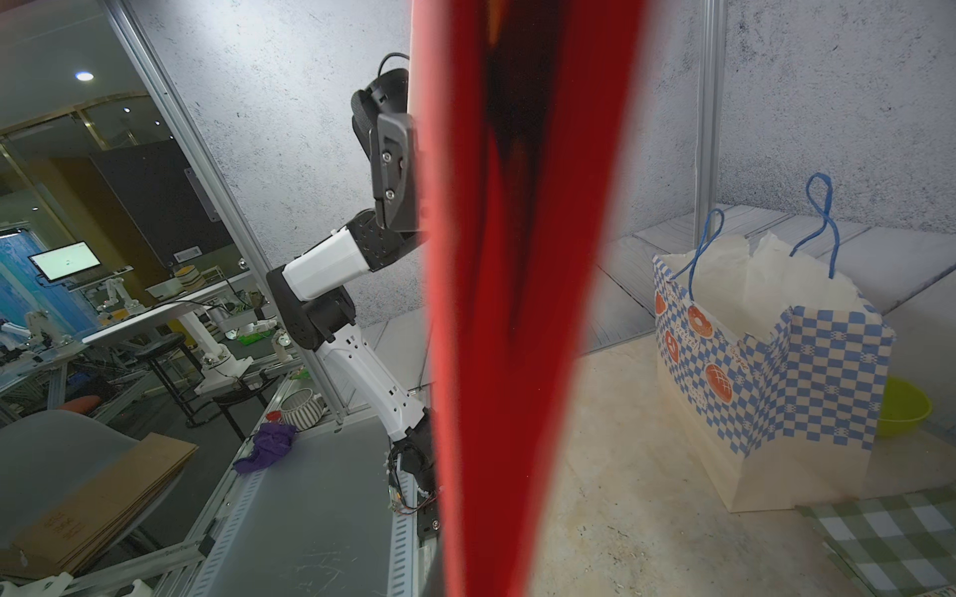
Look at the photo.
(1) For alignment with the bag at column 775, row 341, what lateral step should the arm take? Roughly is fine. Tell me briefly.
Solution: Just about 31 cm to the right.
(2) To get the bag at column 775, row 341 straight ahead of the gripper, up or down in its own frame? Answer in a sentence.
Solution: The gripper should go down.
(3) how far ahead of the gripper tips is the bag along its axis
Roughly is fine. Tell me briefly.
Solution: Approx. 24 cm.
